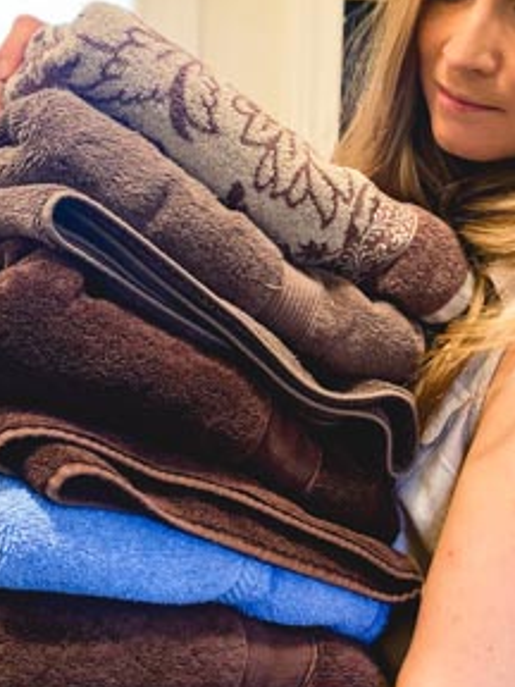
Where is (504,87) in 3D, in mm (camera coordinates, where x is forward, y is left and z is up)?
(513, -120, 125)

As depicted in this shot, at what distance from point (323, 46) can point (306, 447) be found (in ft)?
1.94

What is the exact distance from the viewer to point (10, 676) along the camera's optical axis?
442mm

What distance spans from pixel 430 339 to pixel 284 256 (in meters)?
0.10

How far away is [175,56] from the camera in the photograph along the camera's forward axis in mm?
455

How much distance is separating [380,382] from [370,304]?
0.12ft

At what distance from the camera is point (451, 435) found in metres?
0.54

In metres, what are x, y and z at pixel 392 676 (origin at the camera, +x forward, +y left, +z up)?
(0.53, -0.07, -0.16)

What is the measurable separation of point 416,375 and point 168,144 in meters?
0.16

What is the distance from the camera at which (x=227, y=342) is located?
0.46m

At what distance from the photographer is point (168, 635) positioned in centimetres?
47

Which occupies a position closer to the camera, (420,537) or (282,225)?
(282,225)

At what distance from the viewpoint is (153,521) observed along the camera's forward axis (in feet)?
1.49

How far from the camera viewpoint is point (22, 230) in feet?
1.41

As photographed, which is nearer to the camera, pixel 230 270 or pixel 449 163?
pixel 230 270

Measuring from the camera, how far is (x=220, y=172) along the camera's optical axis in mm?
456

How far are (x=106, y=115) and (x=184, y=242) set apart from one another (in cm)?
6

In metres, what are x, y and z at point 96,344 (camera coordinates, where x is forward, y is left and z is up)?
(0.43, 0.06, 0.00)

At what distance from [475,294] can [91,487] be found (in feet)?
0.69

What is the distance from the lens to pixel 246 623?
1.62 ft
